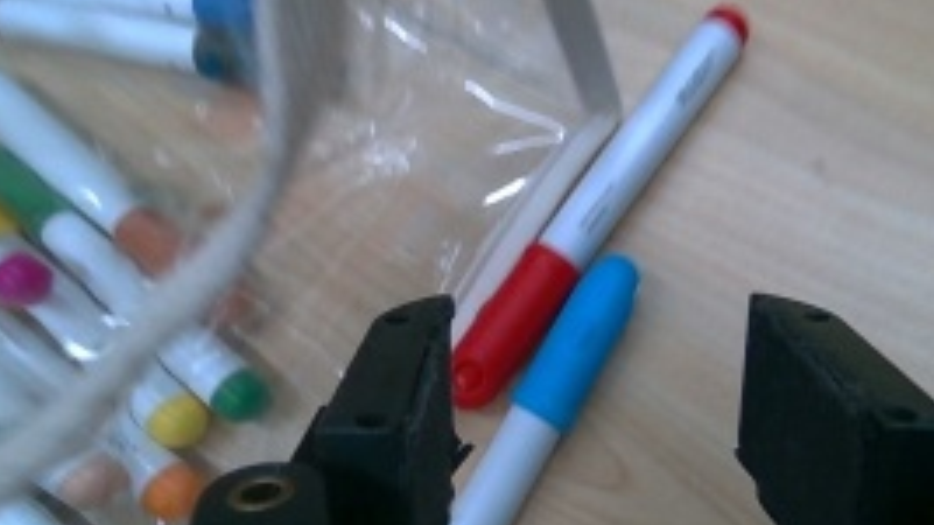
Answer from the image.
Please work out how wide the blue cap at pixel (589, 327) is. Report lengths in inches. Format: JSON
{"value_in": 0.6}
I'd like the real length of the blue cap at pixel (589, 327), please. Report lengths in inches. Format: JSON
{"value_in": 1.8}
